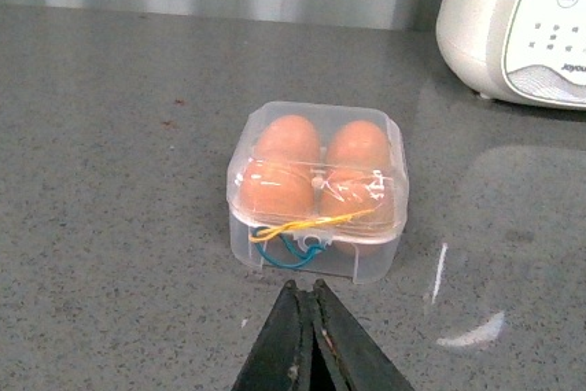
- How much jaw opening does the box require?
A. 5 cm
B. 10 cm
- B
- Please report the distance between the lens and the box.
A. 20 cm
B. 30 cm
- B
- Depth of the egg at x=360, y=146 from the viewer?
A. 17 cm
B. 32 cm
- B
